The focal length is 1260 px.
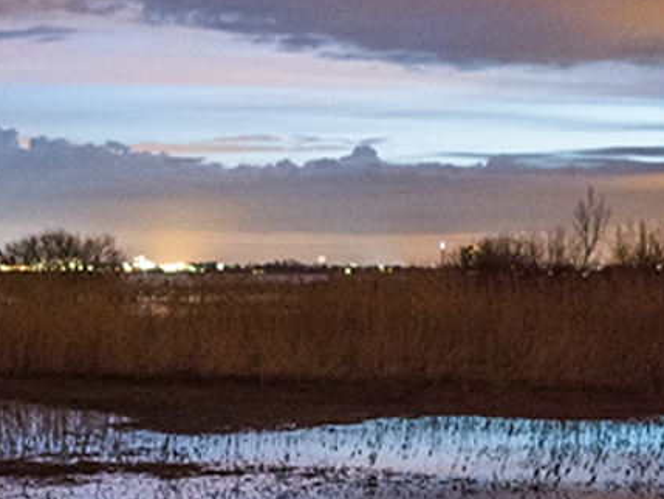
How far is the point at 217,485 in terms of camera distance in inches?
477

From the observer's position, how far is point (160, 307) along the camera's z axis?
25995mm

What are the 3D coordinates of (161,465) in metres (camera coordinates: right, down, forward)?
(-1.81, 2.30, 13.19)

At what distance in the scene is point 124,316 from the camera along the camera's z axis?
2261 centimetres

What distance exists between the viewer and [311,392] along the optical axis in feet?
66.1

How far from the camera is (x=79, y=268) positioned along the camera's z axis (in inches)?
1081

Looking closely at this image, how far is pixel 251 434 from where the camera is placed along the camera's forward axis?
15937mm

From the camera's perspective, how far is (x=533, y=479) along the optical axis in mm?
13217

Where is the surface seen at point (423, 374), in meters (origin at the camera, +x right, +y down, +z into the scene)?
(1.51, 2.14, 21.90)

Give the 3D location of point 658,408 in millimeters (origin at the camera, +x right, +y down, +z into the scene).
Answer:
(4834, 2409, 19818)

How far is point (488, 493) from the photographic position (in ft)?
40.4

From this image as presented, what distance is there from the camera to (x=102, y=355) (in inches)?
855

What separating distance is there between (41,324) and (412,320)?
262 inches

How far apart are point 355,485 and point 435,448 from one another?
298cm
